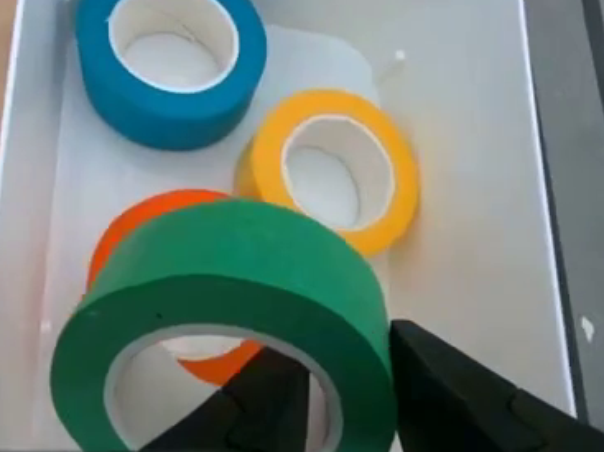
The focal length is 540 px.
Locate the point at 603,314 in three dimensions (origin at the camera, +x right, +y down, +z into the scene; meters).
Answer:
(0.798, 0.236, 1.403)

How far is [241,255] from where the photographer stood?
0.281ft

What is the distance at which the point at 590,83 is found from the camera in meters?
1.649

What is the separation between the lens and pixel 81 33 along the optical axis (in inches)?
6.50

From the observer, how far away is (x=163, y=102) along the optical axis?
0.559ft

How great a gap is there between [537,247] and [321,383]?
8.6 centimetres

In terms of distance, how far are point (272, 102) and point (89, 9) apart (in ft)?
0.239

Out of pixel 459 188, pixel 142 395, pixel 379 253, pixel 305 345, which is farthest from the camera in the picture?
pixel 379 253

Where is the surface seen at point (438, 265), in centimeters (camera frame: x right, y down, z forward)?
(4.7, 1.4, 18.5)

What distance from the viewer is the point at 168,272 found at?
0.082m

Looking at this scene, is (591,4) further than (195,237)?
Yes

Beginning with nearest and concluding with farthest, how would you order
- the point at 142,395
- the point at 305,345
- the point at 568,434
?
the point at 568,434 < the point at 305,345 < the point at 142,395

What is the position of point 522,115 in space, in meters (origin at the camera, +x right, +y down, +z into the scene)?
(0.064, -0.032, 0.157)

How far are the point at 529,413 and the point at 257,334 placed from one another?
0.041m

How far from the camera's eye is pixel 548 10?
1682 millimetres

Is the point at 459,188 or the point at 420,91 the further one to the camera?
the point at 420,91

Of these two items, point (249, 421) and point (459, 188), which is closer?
point (249, 421)

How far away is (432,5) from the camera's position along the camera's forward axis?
7.48 inches

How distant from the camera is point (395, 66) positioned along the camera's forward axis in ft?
0.698

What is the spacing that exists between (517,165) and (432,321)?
0.195 ft

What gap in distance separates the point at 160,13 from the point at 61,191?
69mm

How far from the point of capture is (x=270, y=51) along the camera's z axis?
21.5 centimetres

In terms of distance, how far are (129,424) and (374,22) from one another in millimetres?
172
